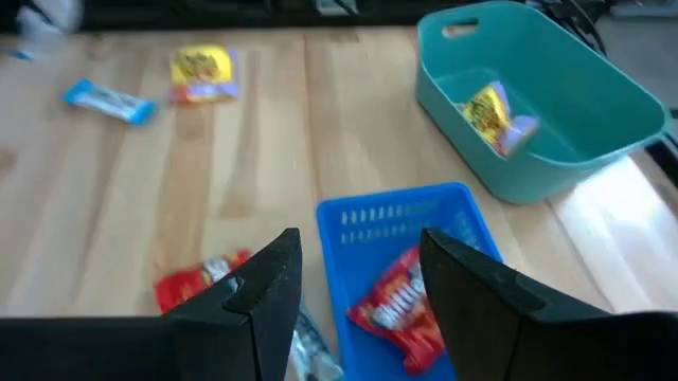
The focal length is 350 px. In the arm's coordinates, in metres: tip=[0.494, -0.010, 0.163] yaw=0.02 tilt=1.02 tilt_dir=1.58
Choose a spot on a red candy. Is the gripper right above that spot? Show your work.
Red candy: at (392, 313)
Where the gripper would land: (352, 337)
Offset right in the picture ≈ 0.031 m
Offset up in the picture ≈ 0.027 m
Picture right, in the arm's axes = (cos(yaw), sin(yaw)) = (cos(0.02), sin(0.02)) = (1.000, 0.020)
Picture up, in the arm's axes = (-sin(yaw), cos(yaw)) = (-0.020, 1.000)
Move = offset right · picture right + offset up · picture up = 0.031 · (1.000, 0.020) + 0.027 · (-0.020, 1.000) = (0.030, 0.028) m
New position = tip + move = (0.494, -0.010) + (0.030, 0.028) = (0.524, 0.018) m
Distance to move = √(0.030² + 0.028²) = 0.041 m
Lined up (within 0.02 m)? 0.041 ≥ 0.02, so no
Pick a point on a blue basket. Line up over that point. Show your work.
Blue basket: at (371, 223)
Where the gripper would land: (352, 337)
Offset right in the picture ≈ 0.018 m
Offset up in the picture ≈ 0.089 m
Picture right, in the arm's axes = (cos(yaw), sin(yaw)) = (cos(0.02), sin(0.02)) = (1.000, 0.020)
Picture up, in the arm's axes = (-sin(yaw), cos(yaw)) = (-0.020, 1.000)
Move = offset right · picture right + offset up · picture up = 0.018 · (1.000, 0.020) + 0.089 · (-0.020, 1.000) = (0.016, 0.089) m
New position = tip + move = (0.494, -0.010) + (0.016, 0.089) = (0.510, 0.079) m
Distance to move = √(0.016² + 0.089²) = 0.090 m
Lined up to begin with (within 0.02 m)? 0.090 ≥ 0.02, so no
